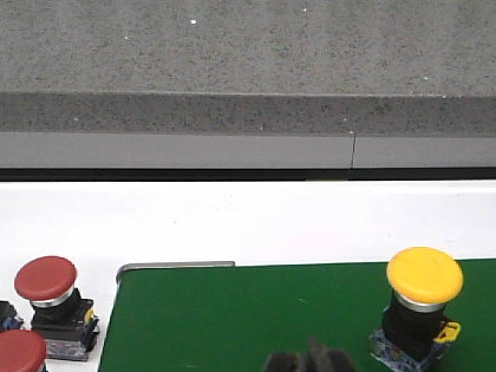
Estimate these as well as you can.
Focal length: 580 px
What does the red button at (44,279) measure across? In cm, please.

3.7 centimeters

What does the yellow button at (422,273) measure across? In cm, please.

3.8 centimeters

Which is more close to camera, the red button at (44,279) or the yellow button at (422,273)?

the yellow button

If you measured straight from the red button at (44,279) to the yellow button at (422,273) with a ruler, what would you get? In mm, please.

241 millimeters

